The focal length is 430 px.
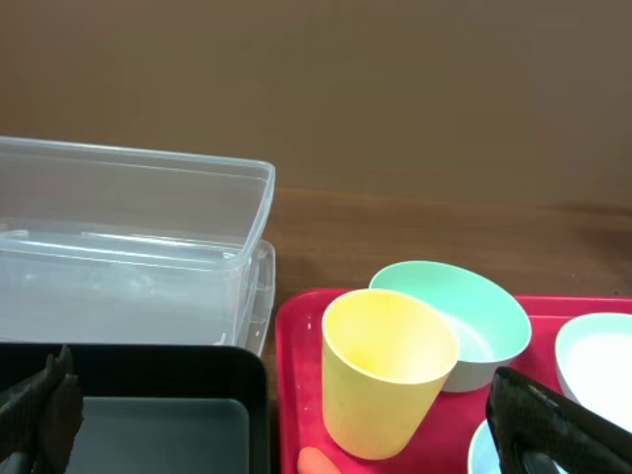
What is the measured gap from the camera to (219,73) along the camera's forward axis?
0.543 meters

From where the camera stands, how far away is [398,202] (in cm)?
61.1

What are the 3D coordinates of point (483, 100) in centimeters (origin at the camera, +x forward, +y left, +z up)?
(57.4, -21.8, 17.8)

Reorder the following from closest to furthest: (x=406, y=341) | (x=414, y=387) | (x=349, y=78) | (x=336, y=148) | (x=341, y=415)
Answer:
(x=414, y=387), (x=341, y=415), (x=406, y=341), (x=349, y=78), (x=336, y=148)

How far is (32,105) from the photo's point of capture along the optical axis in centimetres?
55.1

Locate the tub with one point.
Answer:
[61,237]

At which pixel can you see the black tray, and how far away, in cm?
[153,415], 27.0 cm

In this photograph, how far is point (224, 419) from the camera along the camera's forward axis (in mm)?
276

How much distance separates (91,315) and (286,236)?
25.8 cm

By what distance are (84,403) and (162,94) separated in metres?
0.415

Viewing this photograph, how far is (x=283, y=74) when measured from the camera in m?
0.547

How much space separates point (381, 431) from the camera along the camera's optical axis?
0.240 metres

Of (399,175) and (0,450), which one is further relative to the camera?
(399,175)

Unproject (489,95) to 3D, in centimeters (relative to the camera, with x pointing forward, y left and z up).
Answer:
(57.1, -22.4, 18.4)

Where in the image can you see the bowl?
(461, 320)

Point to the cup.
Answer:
(387, 369)

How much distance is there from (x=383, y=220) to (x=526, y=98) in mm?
246

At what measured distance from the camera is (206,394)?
28.7cm

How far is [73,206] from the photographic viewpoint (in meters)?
0.422

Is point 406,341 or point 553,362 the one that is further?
point 553,362

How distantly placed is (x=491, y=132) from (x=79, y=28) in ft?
1.809
